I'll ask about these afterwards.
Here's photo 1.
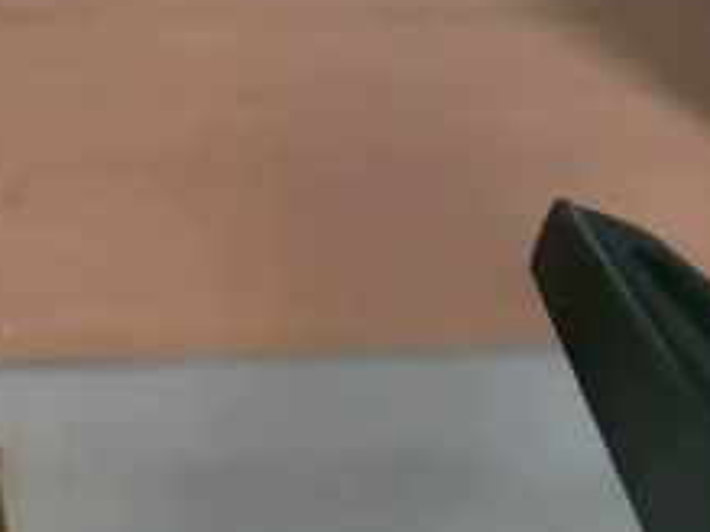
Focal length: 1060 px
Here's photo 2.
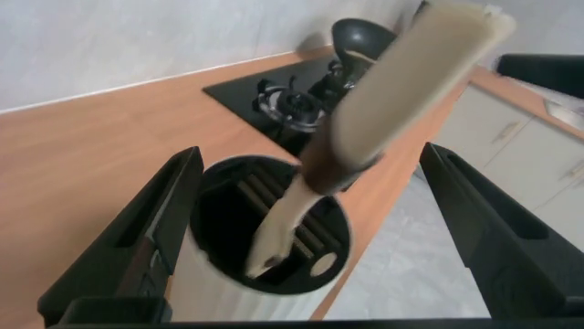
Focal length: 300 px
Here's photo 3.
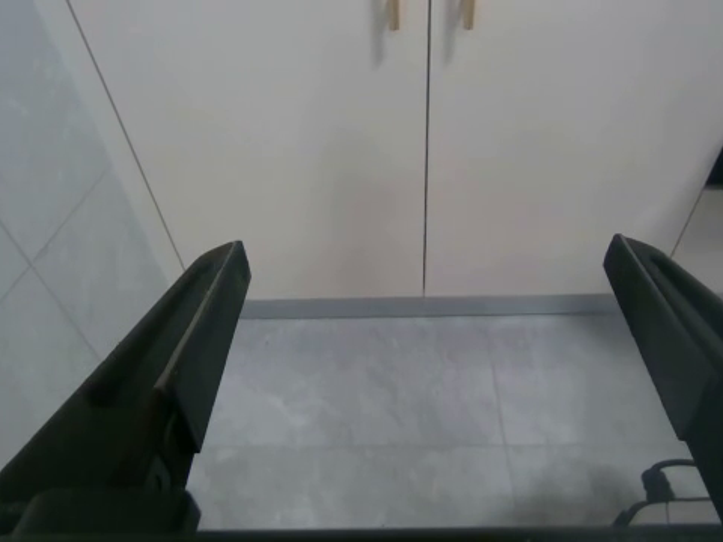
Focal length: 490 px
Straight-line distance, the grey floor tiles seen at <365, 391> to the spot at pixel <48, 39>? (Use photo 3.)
68.6 cm
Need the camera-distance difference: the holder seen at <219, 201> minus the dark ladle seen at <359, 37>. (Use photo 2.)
-82.1 cm
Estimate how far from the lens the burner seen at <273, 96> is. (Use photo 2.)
75.6 cm
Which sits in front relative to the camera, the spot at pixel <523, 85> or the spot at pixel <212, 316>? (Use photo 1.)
The spot at pixel <212, 316>
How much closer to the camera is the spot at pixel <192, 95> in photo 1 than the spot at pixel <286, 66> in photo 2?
43.6 cm
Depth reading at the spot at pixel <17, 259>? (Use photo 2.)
33.0 cm
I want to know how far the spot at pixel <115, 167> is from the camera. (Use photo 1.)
49.4 cm
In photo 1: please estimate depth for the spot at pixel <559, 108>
58.6 cm
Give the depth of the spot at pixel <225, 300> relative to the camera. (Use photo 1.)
43.9 cm
